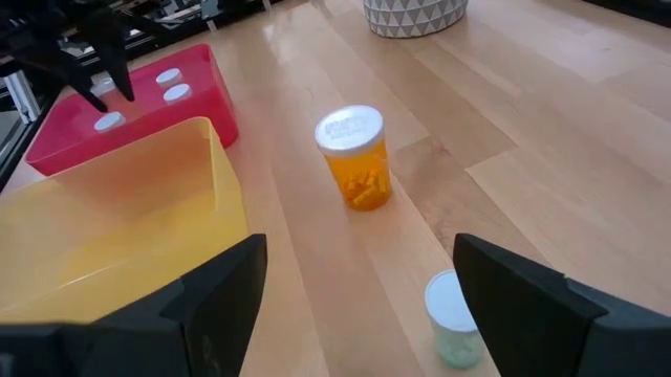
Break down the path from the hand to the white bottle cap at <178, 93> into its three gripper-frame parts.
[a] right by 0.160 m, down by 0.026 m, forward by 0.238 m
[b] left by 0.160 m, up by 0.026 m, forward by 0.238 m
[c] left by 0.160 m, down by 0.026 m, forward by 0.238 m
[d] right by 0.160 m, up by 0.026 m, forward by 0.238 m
[b] left by 0.160 m, up by 0.026 m, forward by 0.238 m
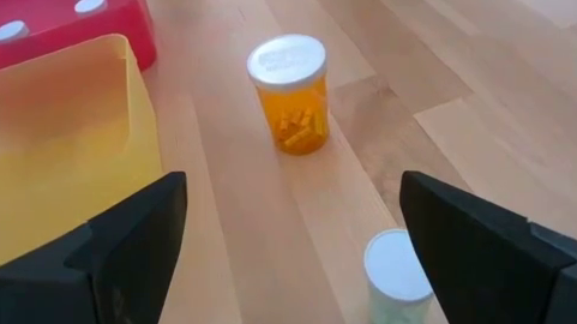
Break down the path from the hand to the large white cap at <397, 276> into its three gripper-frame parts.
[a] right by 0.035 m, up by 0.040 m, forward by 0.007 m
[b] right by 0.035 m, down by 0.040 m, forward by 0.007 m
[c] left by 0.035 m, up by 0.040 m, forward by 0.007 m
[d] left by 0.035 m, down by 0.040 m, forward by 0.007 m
[b] right by 0.035 m, down by 0.040 m, forward by 0.007 m
